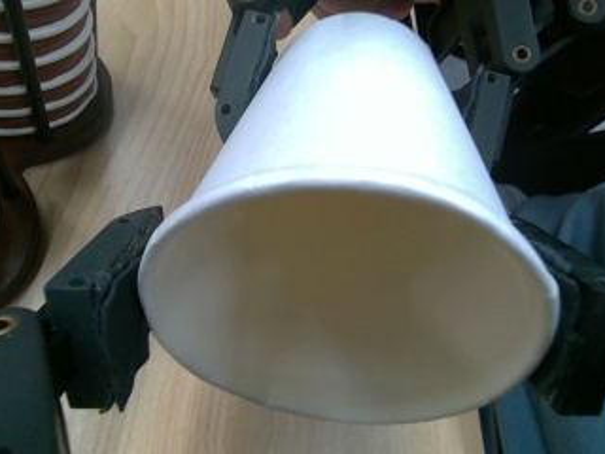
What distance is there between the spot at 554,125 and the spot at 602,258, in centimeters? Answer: Estimated: 21.9 cm.
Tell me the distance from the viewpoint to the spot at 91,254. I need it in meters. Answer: Depth: 0.072 m.
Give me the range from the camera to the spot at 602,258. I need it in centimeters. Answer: The depth is 24.0 cm.
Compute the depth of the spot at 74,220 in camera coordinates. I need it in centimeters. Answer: Maybe 20.8 cm.
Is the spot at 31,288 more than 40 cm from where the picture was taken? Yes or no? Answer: No
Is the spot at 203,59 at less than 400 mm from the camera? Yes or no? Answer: Yes
